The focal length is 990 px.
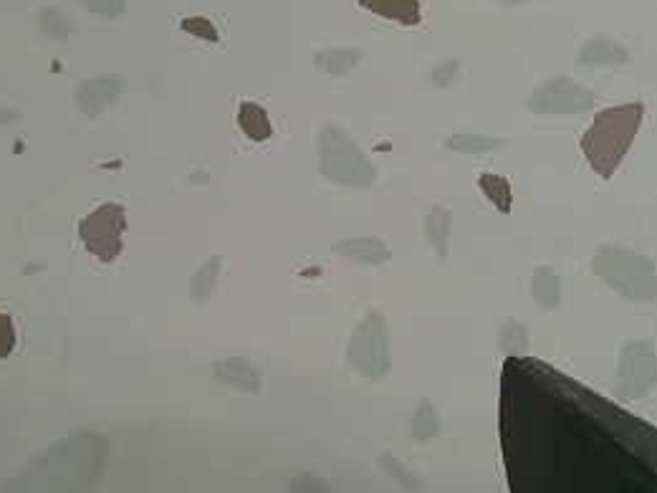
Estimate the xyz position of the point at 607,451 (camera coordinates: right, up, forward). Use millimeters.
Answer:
(30, -22, 109)

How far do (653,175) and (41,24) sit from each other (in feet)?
0.567

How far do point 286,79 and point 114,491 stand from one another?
0.394 ft

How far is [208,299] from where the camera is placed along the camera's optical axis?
0.231m

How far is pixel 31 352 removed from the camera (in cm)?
22.3

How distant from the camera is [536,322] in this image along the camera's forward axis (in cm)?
23.0

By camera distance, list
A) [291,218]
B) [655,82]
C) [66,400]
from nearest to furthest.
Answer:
[66,400] → [291,218] → [655,82]

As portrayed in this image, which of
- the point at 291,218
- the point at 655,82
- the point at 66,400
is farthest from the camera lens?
the point at 655,82

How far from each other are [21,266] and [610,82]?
0.531ft

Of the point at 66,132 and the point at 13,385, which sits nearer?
the point at 13,385

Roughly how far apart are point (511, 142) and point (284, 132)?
0.059 meters

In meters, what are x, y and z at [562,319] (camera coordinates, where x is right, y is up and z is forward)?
(0.053, -0.017, 0.230)

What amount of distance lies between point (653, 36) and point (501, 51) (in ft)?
0.141

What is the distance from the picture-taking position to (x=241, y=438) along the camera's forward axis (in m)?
0.213

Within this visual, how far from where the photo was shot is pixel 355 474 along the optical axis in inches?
8.24

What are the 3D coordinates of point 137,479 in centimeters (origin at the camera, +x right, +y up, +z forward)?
(-4.1, -4.9, 20.8)

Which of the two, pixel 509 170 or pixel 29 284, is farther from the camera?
pixel 509 170

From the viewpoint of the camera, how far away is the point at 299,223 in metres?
0.243

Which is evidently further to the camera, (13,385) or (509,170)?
(509,170)

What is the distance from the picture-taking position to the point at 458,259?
0.782ft

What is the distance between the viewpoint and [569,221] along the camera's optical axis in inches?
9.64

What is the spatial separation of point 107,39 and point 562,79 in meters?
0.127

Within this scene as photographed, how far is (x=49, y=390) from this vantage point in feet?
0.715
